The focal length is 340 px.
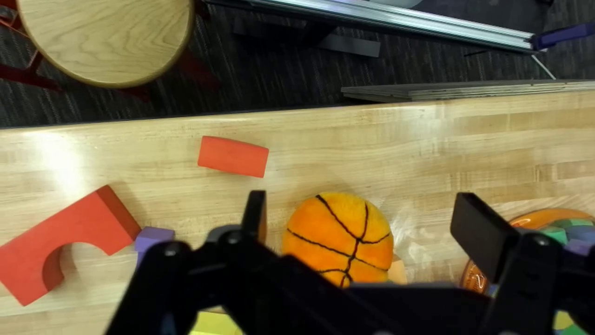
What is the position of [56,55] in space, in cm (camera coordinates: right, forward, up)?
(-55.7, 78.5, 25.9)

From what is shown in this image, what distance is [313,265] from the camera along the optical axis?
1.258 feet

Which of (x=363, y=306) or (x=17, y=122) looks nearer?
(x=363, y=306)

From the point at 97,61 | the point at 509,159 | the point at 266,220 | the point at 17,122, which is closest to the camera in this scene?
the point at 266,220

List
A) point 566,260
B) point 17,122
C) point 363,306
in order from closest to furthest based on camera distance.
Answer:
point 363,306
point 566,260
point 17,122

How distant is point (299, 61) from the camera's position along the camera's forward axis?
1.375m

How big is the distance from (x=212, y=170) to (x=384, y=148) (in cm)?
23.6

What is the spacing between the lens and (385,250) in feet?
1.291

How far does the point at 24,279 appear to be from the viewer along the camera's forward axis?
0.406m

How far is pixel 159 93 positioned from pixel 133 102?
10.5cm

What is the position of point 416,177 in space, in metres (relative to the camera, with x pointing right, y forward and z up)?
(0.169, 0.489, -0.013)

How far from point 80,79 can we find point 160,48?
20.2cm

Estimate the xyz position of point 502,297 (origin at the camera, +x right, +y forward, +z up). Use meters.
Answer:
(0.049, 0.081, -0.031)

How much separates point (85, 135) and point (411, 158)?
16.89 inches

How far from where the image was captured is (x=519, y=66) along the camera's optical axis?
1518mm

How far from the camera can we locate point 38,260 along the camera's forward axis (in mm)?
405

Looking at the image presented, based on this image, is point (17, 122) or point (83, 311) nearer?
point (83, 311)

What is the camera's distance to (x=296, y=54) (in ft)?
4.490

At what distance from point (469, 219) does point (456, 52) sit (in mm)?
1548

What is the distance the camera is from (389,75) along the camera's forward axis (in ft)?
4.729

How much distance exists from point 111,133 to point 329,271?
31.3cm

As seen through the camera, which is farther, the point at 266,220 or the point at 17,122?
the point at 17,122

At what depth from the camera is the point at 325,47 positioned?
4.462 ft
